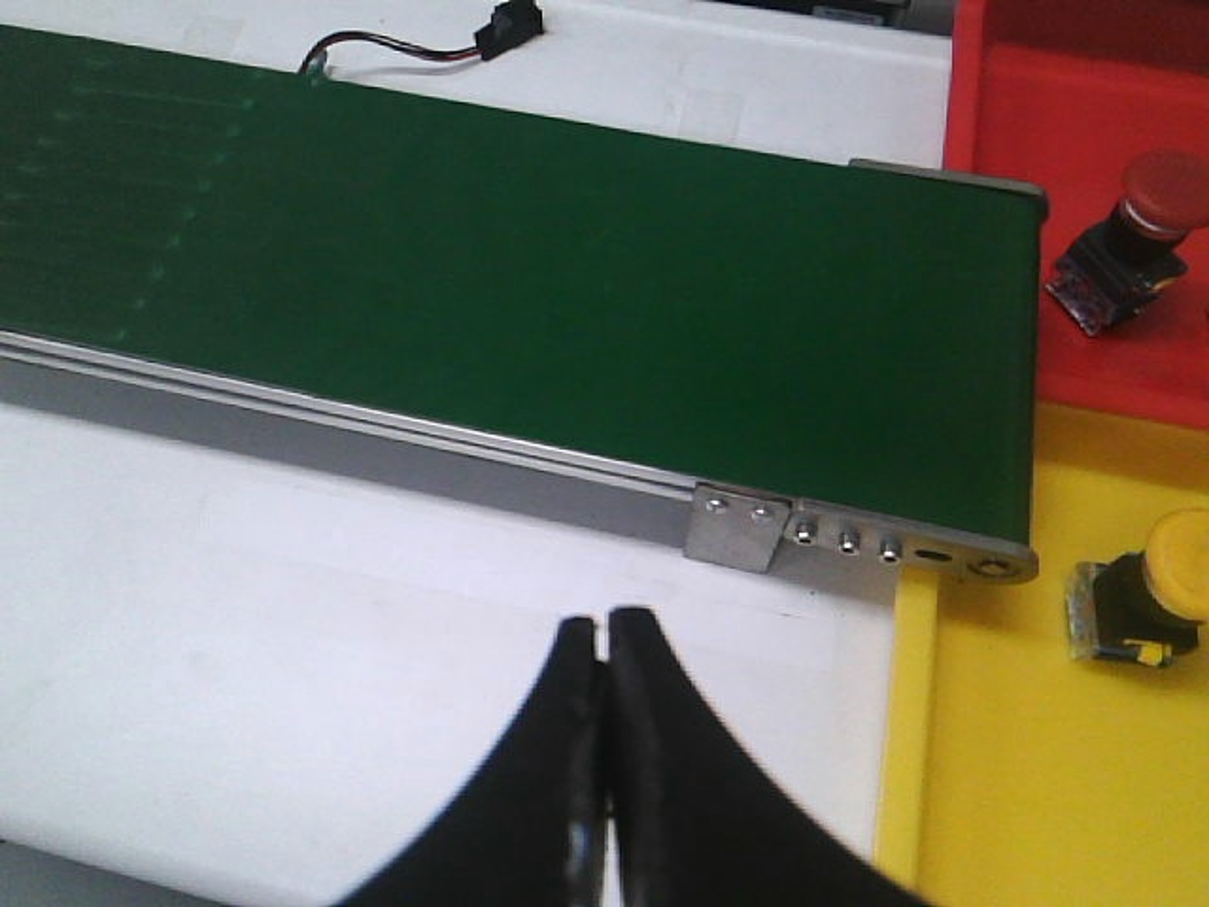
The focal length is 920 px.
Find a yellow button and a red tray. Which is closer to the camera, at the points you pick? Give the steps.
Yellow button: pixel (1177, 547), depth ≈ 29.1 cm
Red tray: pixel (1068, 85), depth ≈ 48.6 cm
Depths: 29.1 < 48.6
Closer to the camera: yellow button
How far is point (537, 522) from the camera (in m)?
0.385
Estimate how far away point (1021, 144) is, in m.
0.468
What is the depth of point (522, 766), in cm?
8.0
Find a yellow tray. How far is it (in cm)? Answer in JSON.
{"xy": [1047, 775], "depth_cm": 33.0}
